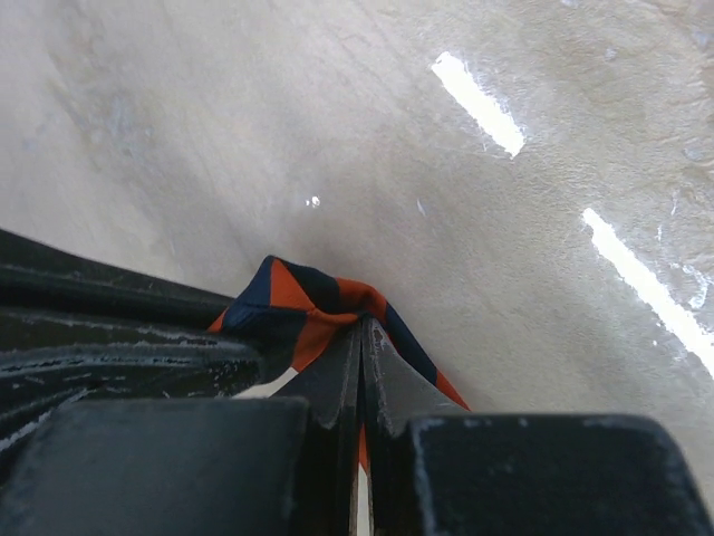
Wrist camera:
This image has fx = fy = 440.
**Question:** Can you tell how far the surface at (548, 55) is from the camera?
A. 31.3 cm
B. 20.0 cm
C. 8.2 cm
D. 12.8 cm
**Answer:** D. 12.8 cm

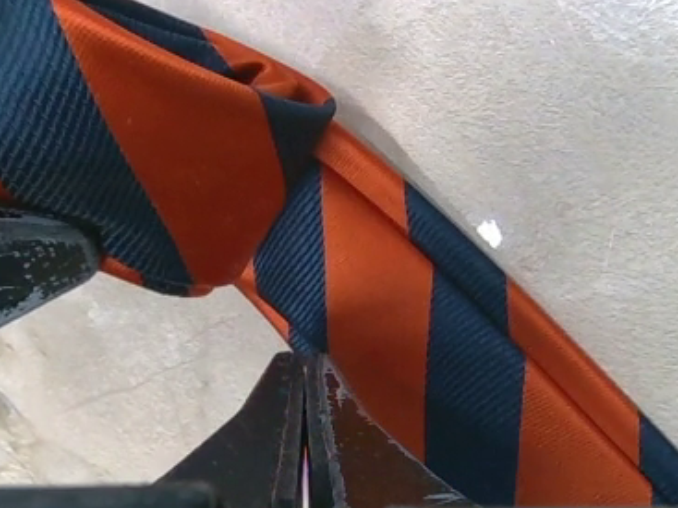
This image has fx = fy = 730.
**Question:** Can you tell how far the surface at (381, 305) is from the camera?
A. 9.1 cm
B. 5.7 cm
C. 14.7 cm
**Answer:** C. 14.7 cm

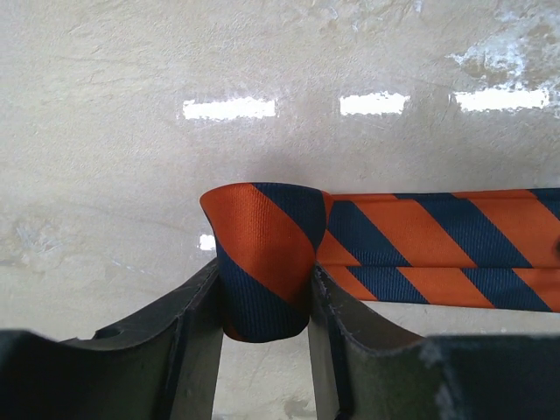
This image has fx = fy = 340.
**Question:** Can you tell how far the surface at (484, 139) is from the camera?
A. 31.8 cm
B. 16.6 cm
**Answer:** B. 16.6 cm

